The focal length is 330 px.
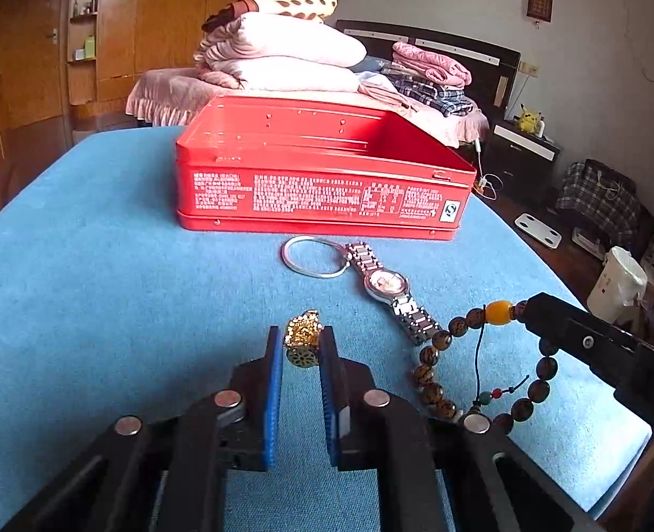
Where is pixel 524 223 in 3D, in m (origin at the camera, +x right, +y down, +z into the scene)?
(1.161, -0.233, 1.649)

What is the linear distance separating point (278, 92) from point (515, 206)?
1635mm

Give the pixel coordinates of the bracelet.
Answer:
[476, 368]

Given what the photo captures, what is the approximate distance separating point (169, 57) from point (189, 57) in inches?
9.07

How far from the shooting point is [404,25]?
7.575 ft

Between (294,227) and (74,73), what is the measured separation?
3.682m

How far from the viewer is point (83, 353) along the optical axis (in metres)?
0.135

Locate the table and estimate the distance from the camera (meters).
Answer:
(61, 262), 0.183 meters

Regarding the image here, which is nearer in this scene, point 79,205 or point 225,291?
point 225,291

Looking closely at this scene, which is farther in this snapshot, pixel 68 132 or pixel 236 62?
pixel 68 132

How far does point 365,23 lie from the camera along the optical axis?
255.2 cm

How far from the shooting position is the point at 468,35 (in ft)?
6.533

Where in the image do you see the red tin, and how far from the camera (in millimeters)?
[322, 177], 232 millimeters

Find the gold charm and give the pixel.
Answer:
[303, 339]

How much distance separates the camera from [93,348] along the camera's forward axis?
0.140 m

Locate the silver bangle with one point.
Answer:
[314, 256]

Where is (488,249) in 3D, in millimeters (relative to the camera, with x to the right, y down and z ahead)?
(159, -15, 294)

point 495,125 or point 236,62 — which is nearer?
point 236,62

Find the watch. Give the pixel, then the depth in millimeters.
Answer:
[388, 286], 210 millimeters

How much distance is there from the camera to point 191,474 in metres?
0.049

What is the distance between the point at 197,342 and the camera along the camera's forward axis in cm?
16.2

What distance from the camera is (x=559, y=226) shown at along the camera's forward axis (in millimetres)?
1775

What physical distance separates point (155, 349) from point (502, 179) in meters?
2.330
